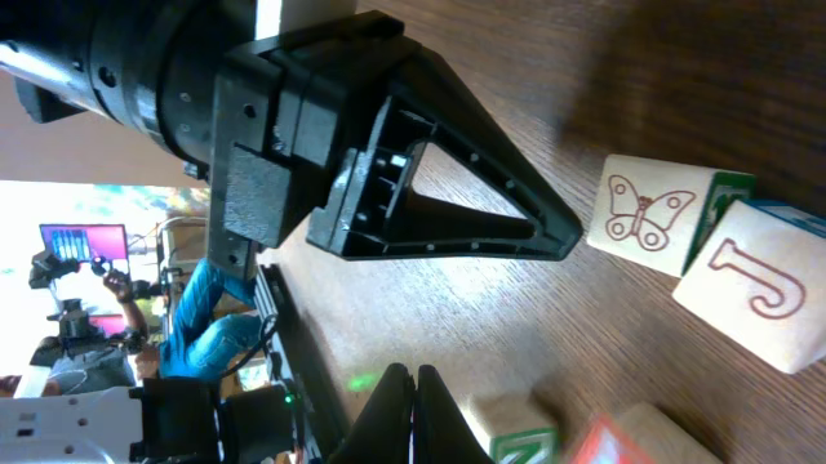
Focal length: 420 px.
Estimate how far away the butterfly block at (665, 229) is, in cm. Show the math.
Real span ≈ 3.0 cm
Edge pixels: (655, 269), (682, 164)
Span in pixels = √((682 - 655)² + (269 - 164)²) = 108 px
Depth = focal length × real span / span in pixels = 420 × 3.0 / 108 = 11.7 cm
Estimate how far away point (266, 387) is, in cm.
40.2
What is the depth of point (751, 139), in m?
0.123
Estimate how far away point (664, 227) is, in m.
0.116
